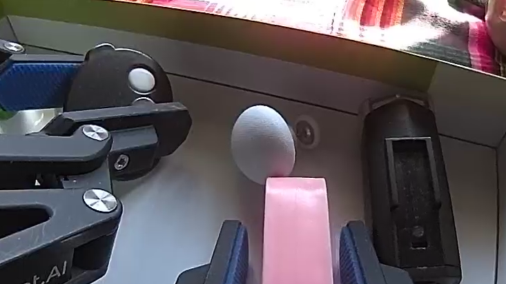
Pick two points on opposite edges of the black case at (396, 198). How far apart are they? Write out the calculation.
Real size ≈ 2.4 cm
Opposite edges: (367, 203), (448, 190)
Size in pixels = sqrt((448 - 367)^2 + (203 - 190)^2) = 82 px
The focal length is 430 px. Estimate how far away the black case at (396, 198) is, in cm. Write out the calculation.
Distance = focal length * real size / size in pixels = 430 * 2.4 / 82 = 12.6 cm
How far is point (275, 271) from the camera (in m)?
0.100
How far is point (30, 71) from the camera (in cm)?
11.5
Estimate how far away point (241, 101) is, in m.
0.165
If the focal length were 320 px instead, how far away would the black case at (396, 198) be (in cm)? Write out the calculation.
Distance = focal length * real size / size in pixels = 320 * 2.4 / 82 = 9.4 cm
